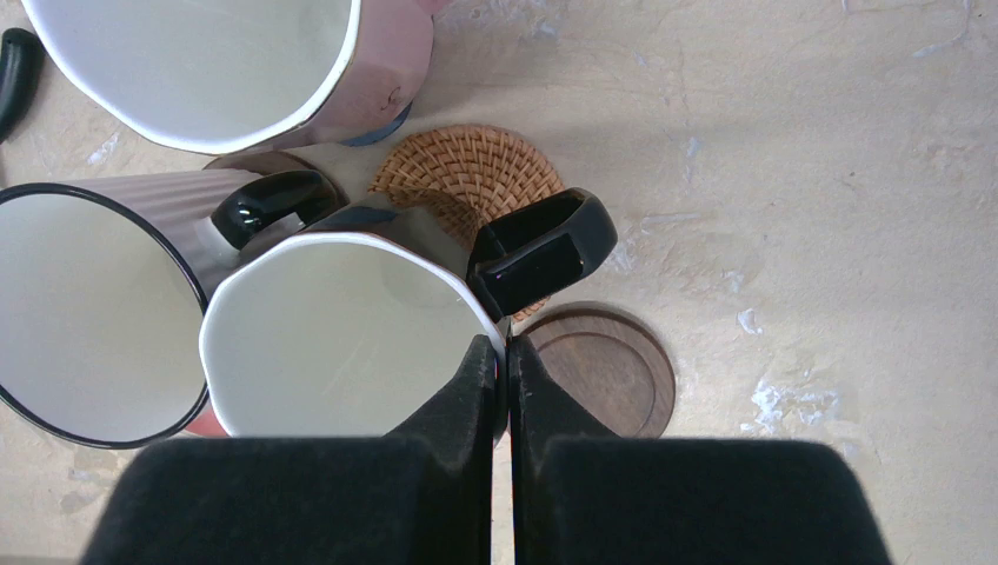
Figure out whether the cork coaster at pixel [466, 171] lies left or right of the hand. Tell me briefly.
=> I'm going with left.
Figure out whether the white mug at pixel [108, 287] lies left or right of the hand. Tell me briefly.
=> I'm going with left.
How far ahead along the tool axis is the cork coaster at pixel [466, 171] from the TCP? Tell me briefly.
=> Approximately 0.104 meters.
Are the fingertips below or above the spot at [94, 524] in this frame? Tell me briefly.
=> The fingertips appear above the spot at [94, 524] in the frame.
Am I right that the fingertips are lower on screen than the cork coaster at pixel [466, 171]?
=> Yes.
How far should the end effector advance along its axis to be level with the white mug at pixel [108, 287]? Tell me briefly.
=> 0.033 meters or so.
